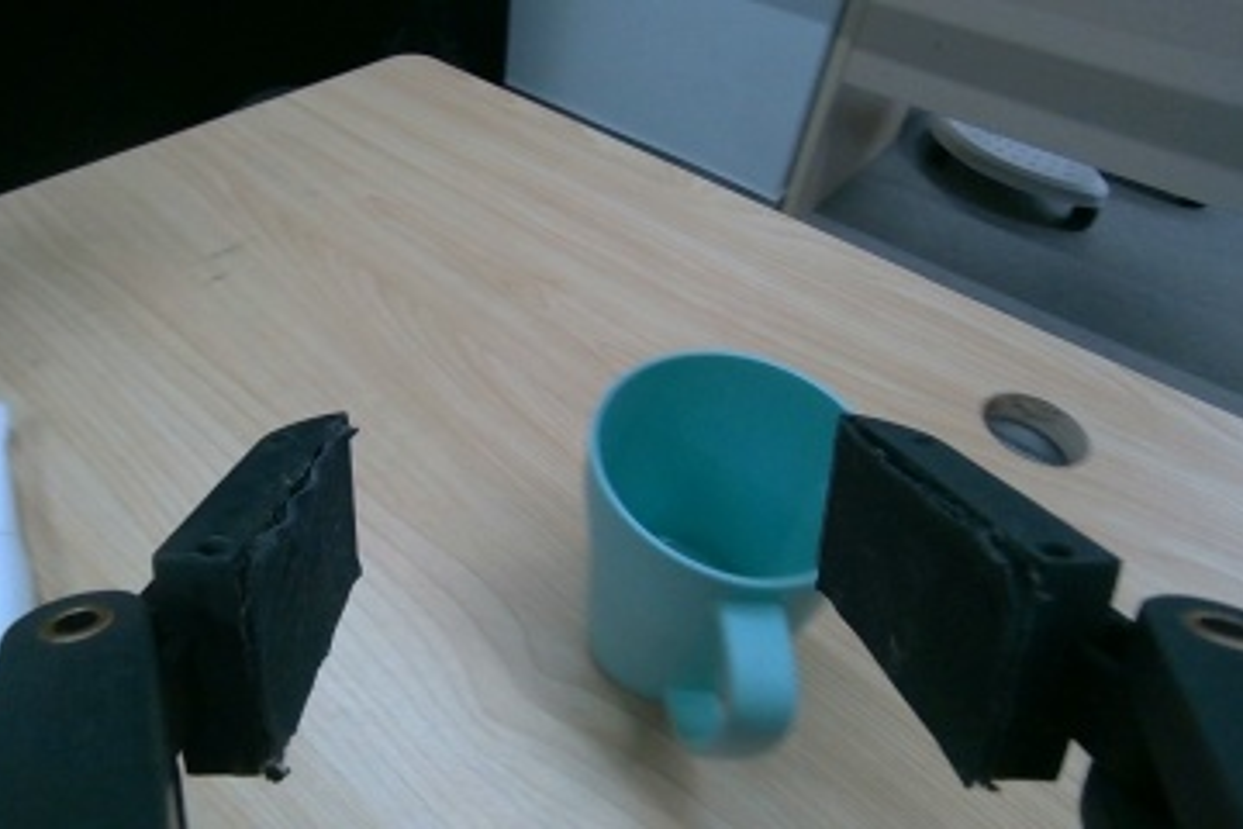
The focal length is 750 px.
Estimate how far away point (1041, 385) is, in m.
0.392
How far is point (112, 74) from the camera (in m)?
1.037
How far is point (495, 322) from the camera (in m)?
0.406
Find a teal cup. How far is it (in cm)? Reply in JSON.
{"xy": [709, 454], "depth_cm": 26.9}
